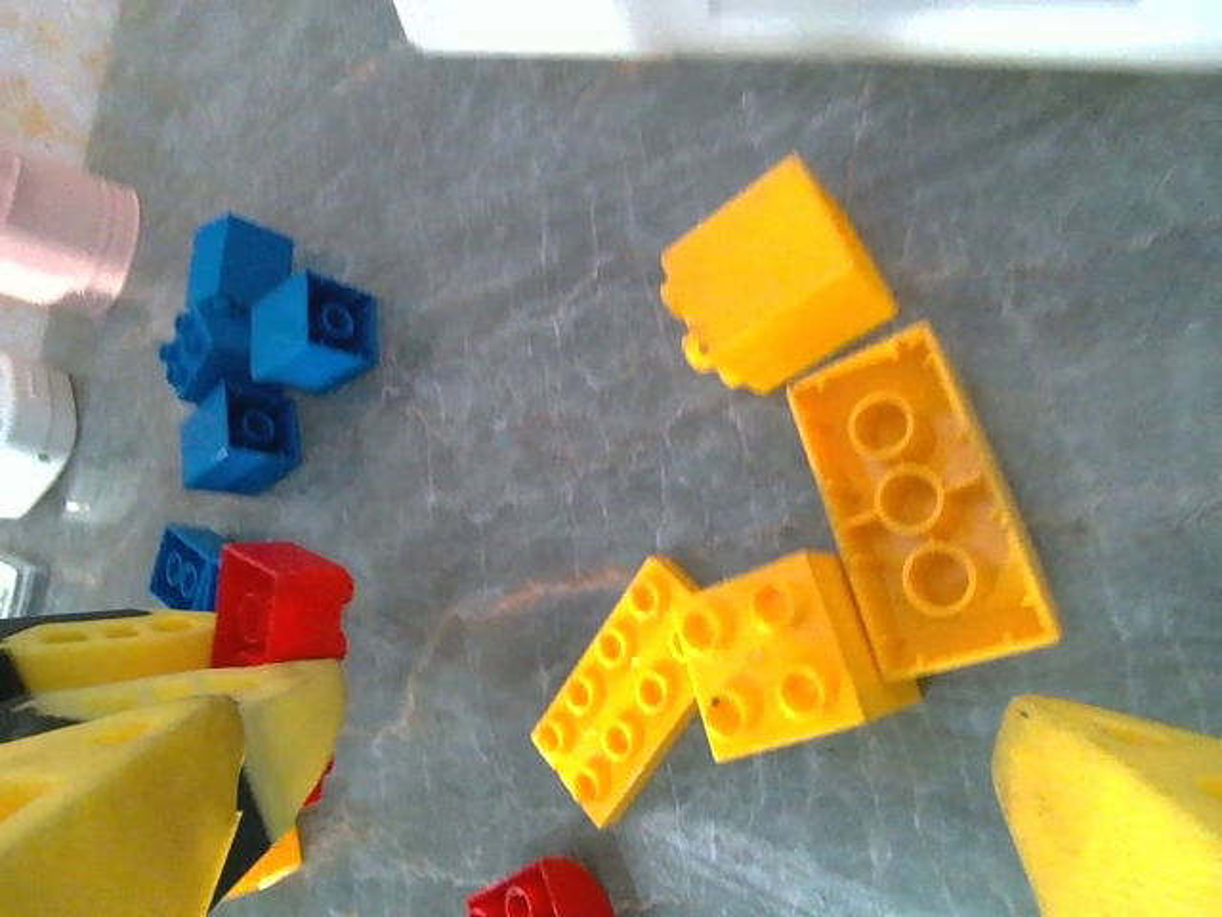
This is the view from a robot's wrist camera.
[request] To give the red lego located at [554, 887] more sideways clearance from the square yellow brick located at [783, 669], which way should the red lego located at [554, 887] be slid in the image, left or right?
A) right B) left
[reply] B) left
[request] Imagine showing someone this image flipped left-to-right; which object would they see farther left, the red lego located at [554, 887] or the square yellow brick located at [783, 669]?
A) the red lego B) the square yellow brick
[reply] B) the square yellow brick
[request] Would the square yellow brick located at [783, 669] have a bigger row number than the red lego located at [554, 887] in an image array where row 0 is the top?
A) yes B) no
[reply] B) no
[request] Sweeping your gaze down the frame from its upper edge, which would you notice first, the square yellow brick located at [783, 669] or the red lego located at [554, 887]?
A) the red lego B) the square yellow brick
[reply] B) the square yellow brick
